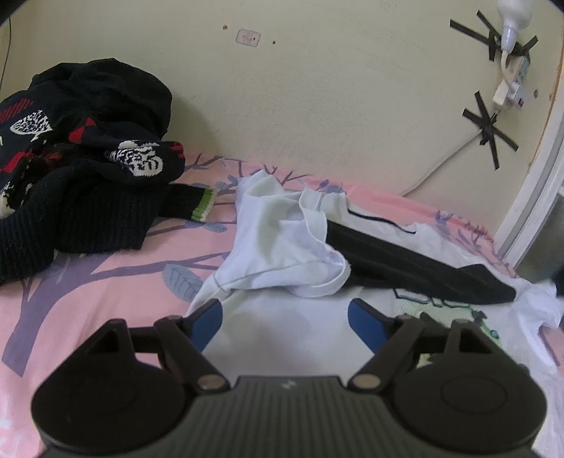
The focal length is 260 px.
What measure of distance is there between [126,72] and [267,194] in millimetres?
250

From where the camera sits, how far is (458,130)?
39.9 cm

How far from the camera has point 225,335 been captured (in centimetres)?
15.3

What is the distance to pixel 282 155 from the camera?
0.417 metres

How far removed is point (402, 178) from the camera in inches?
17.90

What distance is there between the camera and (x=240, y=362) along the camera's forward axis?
0.141 m

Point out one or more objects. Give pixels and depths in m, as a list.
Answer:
- wall [317,106]: 0.371 m
- white T-shirt [293,338]: 0.163 m
- black sleeve [416,268]: 0.253 m
- black patterned knit sweater [81,169]: 0.160 m
- pink bed sheet [88,282]: 0.144 m

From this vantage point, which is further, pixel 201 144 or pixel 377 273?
pixel 201 144

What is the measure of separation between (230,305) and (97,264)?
108mm

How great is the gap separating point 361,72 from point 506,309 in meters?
0.415

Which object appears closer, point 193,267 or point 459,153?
point 193,267

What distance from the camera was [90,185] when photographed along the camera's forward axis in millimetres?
169

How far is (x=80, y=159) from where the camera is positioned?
0.175m

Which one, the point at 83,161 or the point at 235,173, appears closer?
the point at 83,161

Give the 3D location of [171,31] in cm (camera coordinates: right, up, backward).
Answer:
(-17.5, 31.6, -26.9)

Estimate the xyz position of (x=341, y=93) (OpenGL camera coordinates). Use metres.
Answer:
(0.083, 0.235, -0.360)

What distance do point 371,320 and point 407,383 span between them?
65 mm

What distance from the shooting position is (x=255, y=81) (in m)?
0.339
